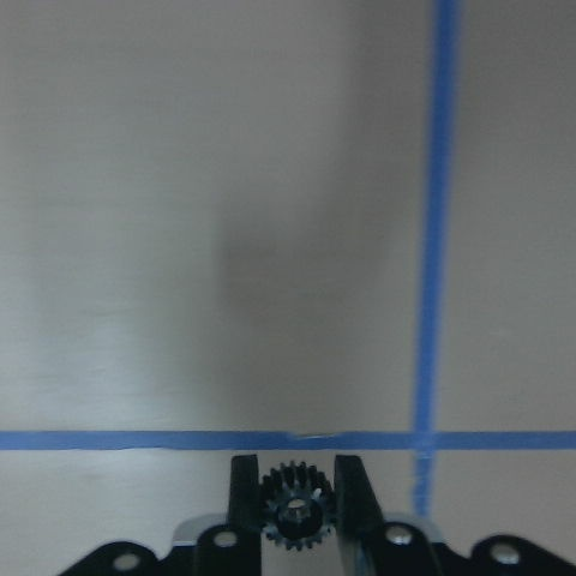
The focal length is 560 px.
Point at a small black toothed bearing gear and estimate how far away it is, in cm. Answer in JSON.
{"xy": [299, 498], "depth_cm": 15.4}
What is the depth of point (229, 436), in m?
0.272
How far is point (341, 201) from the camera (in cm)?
24.1
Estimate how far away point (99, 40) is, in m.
0.219
